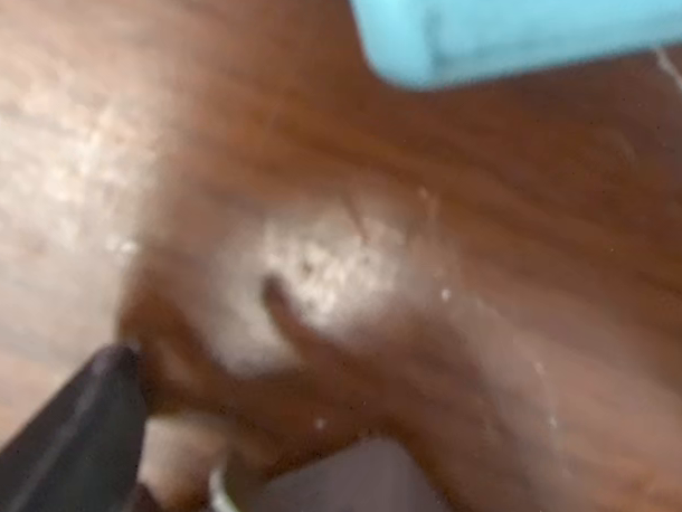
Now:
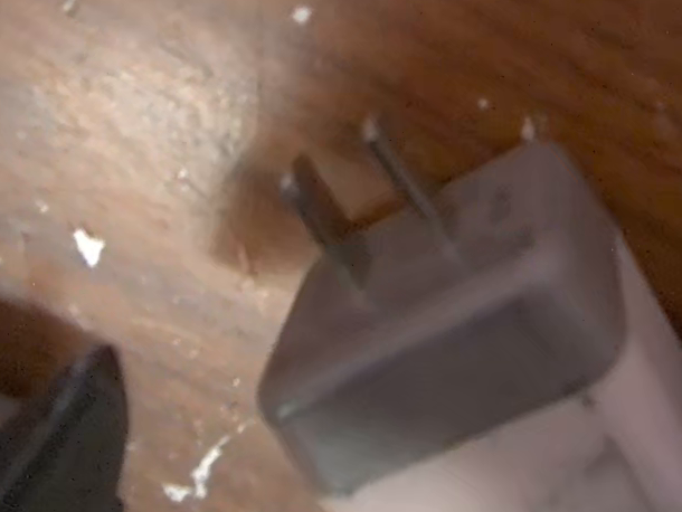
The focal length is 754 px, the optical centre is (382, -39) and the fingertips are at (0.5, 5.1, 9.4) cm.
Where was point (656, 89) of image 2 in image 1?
[484, 406]
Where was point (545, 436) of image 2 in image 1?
out of view
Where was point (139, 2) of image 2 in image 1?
out of view
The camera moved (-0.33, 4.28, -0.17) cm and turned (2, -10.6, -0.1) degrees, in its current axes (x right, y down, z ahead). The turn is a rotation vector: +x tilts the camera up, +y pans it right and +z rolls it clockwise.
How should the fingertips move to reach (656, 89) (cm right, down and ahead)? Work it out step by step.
Match in image 1: (484, 406)
Lens distortion: small
Corrected for the turn = (484, 406) rotated by (-2, 10.6, 0.1) degrees = (635, 463)
Disparity in y = 463 - 89 = 374 px
Pixels from centre = 463 - (-39) = 502 px
Depth = (focal length * move down - pixels from centre * move ahead) / disparity = (754 * 4.28 - 502 * (-0.17)) / 374 = (3227.12 - (-85.34)) / 374 = 3312.46 / 374 = 8.9 cm
Right of the camera = (x - centre x) * depth / focal length = (656 - 382) * 8.9 / 754 = 3.2 cm
Down from the camera = (y - centre y) * depth / focal length = (89 - (-39)) * 8.9 / 754 = 1.5 cm
From the fingertips = (right, down, depth) - fingertips = (3.2, 1.5, 8.9) - (0.5, 5.1, 9.4) = (2.7, -3.6, -0.5) cm
Between the fingers? no
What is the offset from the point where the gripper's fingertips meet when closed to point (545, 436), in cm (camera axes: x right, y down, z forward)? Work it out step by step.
Match in image 1: out of view, so can't triangulate
Depth ≈ 7.7 cm
Right of the camera ≈ 1.7 cm
Down from the camera ≈ 4.5 cm
From the fingertips = (right, down, depth) - fingertips = (1.7, 4.5, 7.7) - (0.5, 5.1, 9.4) = (1.2, -0.6, -1.7) cm
Between the fingers? maybe
